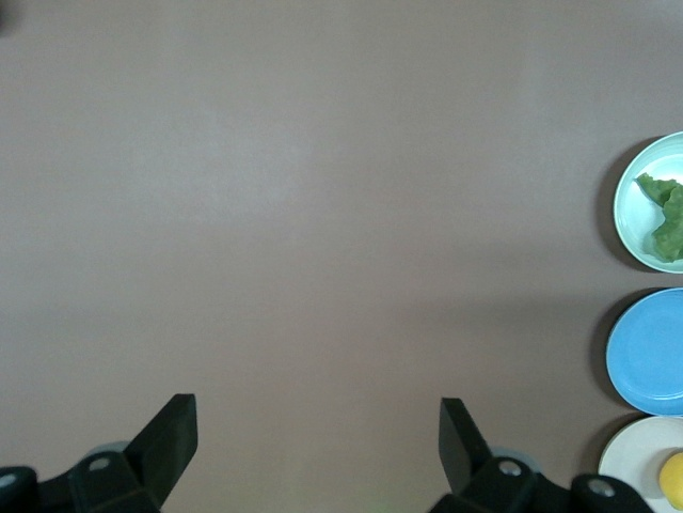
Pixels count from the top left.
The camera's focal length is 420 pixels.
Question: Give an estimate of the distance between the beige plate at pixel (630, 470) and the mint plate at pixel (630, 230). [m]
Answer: 0.377 metres.

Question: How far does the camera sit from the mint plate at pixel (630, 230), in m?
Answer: 0.600 metres.

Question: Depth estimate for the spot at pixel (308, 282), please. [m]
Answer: 0.634 metres.

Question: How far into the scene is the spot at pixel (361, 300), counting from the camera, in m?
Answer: 0.634 metres.

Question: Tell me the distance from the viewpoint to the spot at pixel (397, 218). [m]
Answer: 0.616 metres.

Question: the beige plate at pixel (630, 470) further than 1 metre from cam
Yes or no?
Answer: No.

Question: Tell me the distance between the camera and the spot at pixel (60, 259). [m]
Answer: 0.644 metres.

